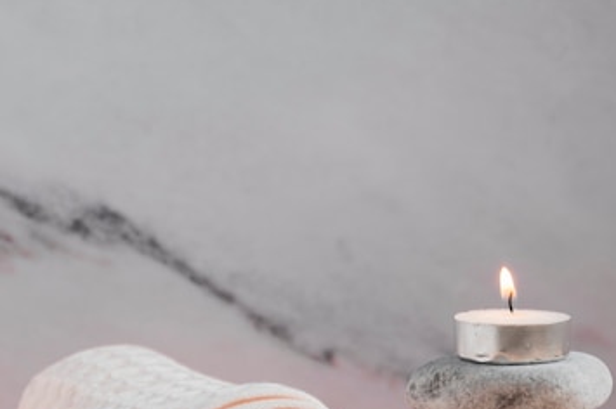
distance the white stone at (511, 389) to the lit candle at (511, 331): 2 cm.
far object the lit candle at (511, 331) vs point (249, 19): Point (249, 19).
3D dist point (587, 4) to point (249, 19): 14 cm.
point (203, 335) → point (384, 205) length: 9 cm.
